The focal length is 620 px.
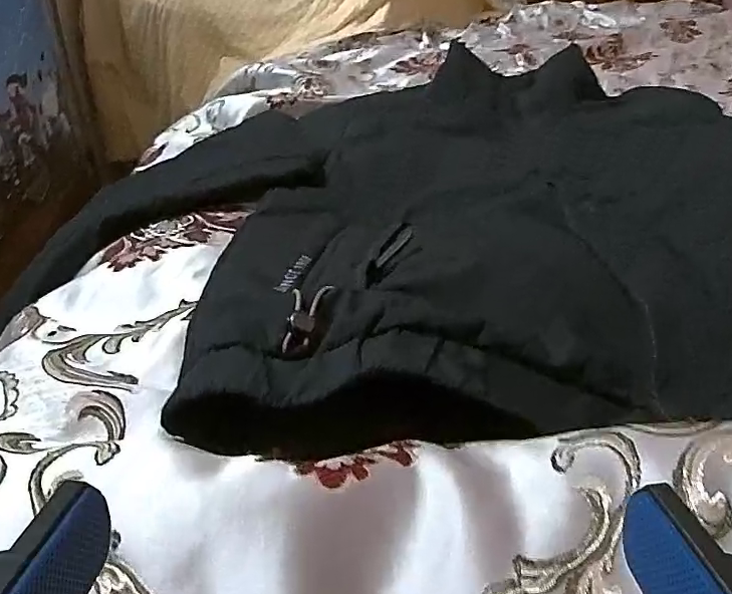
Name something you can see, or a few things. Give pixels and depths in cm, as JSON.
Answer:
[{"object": "black padded jacket", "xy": [578, 256], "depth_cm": 30.8}]

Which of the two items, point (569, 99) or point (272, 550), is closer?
point (272, 550)

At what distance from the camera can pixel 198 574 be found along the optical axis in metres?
0.151

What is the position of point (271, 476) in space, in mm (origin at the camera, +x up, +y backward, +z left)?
(-53, -176, 28)

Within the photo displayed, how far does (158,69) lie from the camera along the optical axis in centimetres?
143.6

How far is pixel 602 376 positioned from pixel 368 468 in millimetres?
113

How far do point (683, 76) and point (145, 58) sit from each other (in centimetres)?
124.8

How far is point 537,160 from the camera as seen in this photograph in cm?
54.2

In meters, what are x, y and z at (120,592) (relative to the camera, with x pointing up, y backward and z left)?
(-0.080, -0.145, 0.067)

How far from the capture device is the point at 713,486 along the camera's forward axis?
0.146 meters

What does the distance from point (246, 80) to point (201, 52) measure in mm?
579

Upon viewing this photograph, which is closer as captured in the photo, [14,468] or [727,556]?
[727,556]

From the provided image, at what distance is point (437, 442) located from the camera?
20.2 centimetres

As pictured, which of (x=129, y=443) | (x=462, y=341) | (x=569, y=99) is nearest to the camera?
(x=129, y=443)

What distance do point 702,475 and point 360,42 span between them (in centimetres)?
121.6

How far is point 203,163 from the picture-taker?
0.572 meters

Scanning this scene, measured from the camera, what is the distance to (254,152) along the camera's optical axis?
1.885ft

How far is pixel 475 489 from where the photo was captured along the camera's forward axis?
6.67 inches
